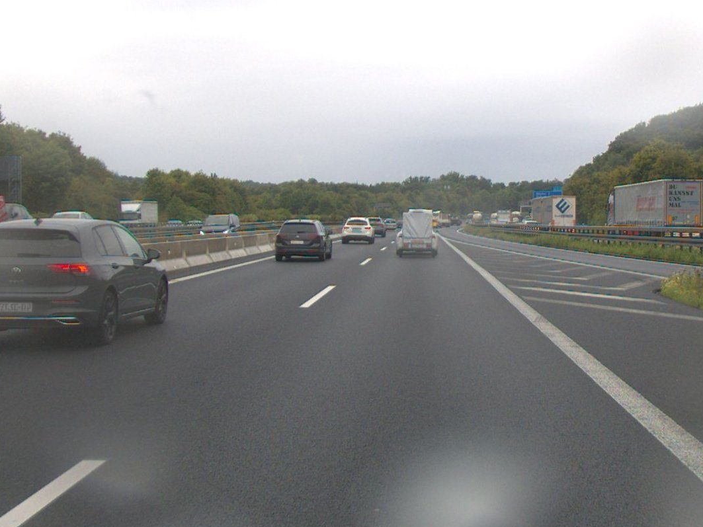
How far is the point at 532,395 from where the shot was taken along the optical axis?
9.40 m

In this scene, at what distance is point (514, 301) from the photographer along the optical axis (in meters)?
20.2

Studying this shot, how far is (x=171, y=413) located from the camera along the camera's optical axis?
8.51 metres

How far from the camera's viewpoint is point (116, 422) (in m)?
8.22

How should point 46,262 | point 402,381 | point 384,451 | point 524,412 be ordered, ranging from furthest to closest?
point 46,262 → point 402,381 → point 524,412 → point 384,451

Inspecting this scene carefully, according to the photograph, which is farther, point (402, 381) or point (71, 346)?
point (71, 346)

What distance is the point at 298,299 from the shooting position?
2039 cm

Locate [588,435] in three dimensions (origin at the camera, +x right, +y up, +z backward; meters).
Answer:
(1.70, -1.18, -7.60)

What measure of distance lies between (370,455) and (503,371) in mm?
4065

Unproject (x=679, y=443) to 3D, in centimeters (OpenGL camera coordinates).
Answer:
(227, -119, -729)

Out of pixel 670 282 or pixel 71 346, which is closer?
pixel 71 346

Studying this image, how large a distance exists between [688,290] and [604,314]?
15.6 ft

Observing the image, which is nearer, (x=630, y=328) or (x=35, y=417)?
(x=35, y=417)

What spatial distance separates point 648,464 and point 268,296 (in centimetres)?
1483

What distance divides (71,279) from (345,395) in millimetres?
3972

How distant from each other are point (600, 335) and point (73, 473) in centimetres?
936

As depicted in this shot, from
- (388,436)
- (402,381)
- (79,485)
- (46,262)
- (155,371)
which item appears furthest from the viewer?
(46,262)

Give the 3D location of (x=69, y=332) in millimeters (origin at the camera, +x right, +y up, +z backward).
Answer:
(-3027, -707, -11938)

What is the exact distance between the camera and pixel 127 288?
1386cm

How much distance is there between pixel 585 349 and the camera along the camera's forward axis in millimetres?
12662

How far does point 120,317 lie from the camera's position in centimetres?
1341

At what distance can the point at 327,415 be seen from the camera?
334 inches

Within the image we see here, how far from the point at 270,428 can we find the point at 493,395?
2.18m
